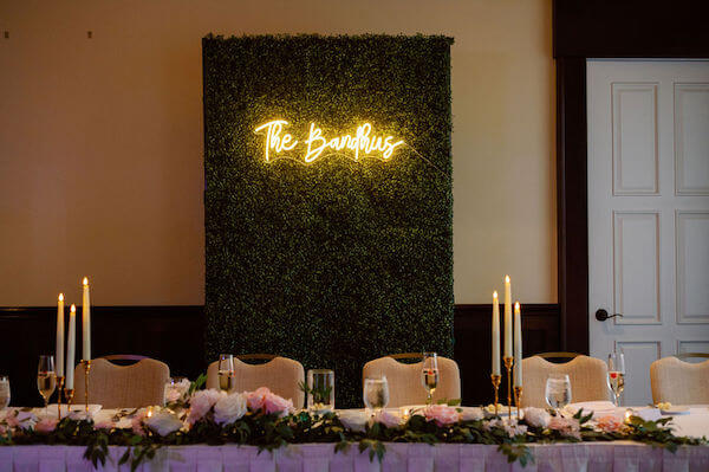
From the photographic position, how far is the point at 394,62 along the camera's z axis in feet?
15.5

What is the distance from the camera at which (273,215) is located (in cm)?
467

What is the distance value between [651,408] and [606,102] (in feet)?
10.2

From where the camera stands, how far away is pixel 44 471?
2230mm

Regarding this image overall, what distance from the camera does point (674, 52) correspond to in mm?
5258

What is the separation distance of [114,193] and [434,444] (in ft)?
12.8

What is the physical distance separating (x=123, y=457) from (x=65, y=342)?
330cm

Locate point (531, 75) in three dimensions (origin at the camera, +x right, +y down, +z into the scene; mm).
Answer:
(1441, -1311, 5344)

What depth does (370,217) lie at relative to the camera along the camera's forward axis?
4699mm

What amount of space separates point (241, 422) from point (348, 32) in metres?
3.80

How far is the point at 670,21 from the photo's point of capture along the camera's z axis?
5.27 metres

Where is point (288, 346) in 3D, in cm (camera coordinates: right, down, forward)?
(-47, 78, 464)

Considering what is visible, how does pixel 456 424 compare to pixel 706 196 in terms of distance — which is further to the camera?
pixel 706 196

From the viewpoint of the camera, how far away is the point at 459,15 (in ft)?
17.5

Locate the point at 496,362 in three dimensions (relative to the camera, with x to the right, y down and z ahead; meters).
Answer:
(0.52, 0.46, 2.37)

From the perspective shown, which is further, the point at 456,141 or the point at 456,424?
the point at 456,141

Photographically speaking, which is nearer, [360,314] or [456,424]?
[456,424]

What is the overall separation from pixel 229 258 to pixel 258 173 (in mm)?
640

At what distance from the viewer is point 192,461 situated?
221 centimetres

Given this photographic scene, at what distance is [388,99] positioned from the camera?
15.6 feet

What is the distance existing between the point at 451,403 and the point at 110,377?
2.05 m
